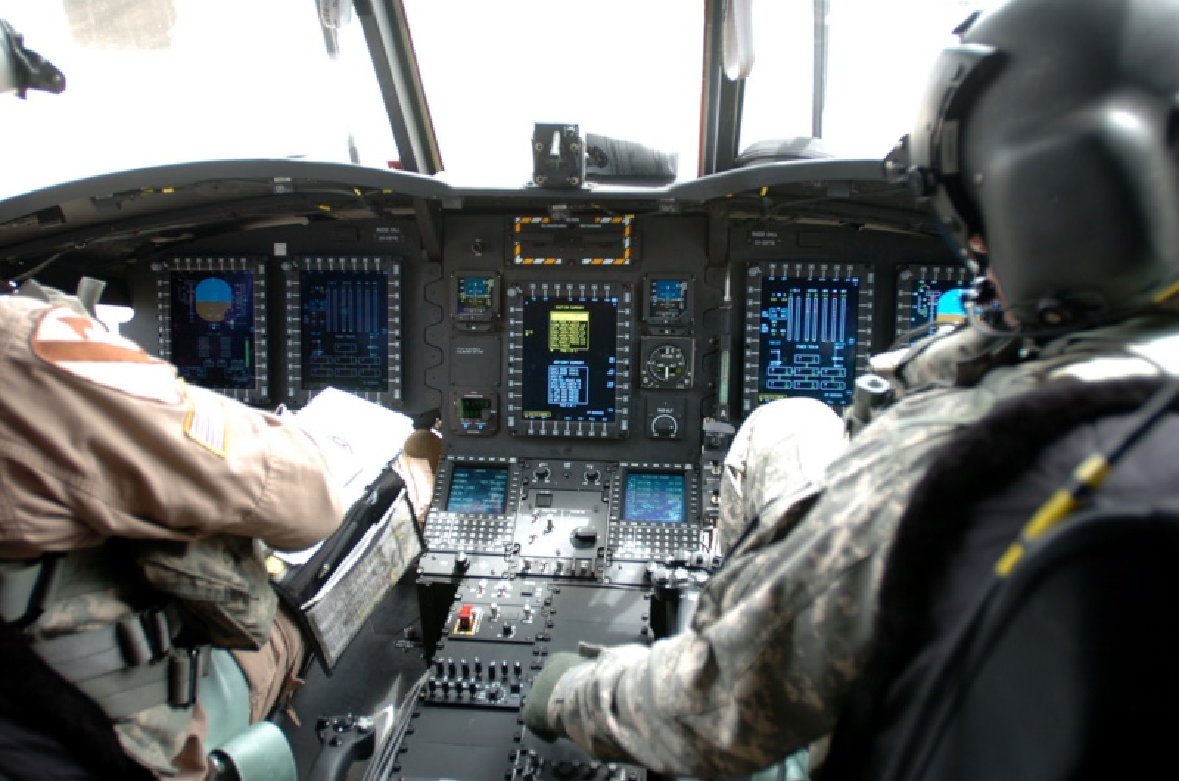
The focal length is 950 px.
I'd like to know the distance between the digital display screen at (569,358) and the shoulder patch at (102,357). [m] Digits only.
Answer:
0.976
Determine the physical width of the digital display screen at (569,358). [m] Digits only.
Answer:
0.156
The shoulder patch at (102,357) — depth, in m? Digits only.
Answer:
0.663
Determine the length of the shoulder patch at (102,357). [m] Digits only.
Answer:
0.114
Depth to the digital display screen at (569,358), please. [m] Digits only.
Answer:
1.589
